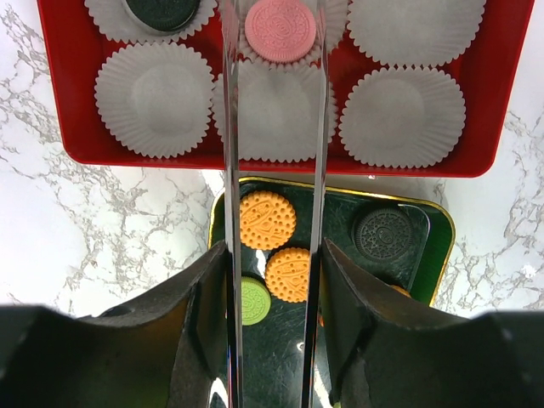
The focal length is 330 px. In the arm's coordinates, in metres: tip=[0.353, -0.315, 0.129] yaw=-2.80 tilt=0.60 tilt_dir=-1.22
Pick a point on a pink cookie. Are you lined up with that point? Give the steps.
Pink cookie: at (280, 29)
Where the gripper would land if lowered straight down: (275, 193)
Error right in the picture: about 0.003 m
Error up in the picture: about 0.108 m
Picture right, in the arm's axes = (cos(yaw), sin(yaw)) = (cos(-2.80), sin(-2.80)) = (-0.942, -0.335)
Picture up, in the arm's axes = (-sin(yaw), cos(yaw)) = (0.335, -0.942)
Move = error right * picture right + error up * picture up = 0.003 * (-0.942, -0.335) + 0.108 * (0.335, -0.942) = (0.033, -0.103) m
Goal = tip + move = (0.353, -0.315) + (0.033, -0.103) = (0.386, -0.418) m
Distance to move = sqrt(0.033^2 + (-0.103)^2) = 0.108 m
Lined up (within 0.02 m)? 0.108 >= 0.02, so no
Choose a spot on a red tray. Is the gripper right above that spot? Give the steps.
Red tray: at (59, 102)
Where the gripper would land if lowered straight down: (275, 193)
Error right in the picture: about -0.116 m
Error up in the picture: about 0.065 m
Picture right, in the arm's axes = (cos(yaw), sin(yaw)) = (cos(-2.80), sin(-2.80)) = (-0.942, -0.335)
Picture up, in the arm's axes = (-sin(yaw), cos(yaw)) = (0.335, -0.942)
Move = error right * picture right + error up * picture up = -0.116 * (-0.942, -0.335) + 0.065 * (0.335, -0.942) = (0.131, -0.022) m
Goal = tip + move = (0.353, -0.315) + (0.131, -0.022) = (0.484, -0.337) m
Distance to move = sqrt(0.131^2 + (-0.022)^2) = 0.133 m
Lined up (within 0.02 m)? 0.133 >= 0.02, so no
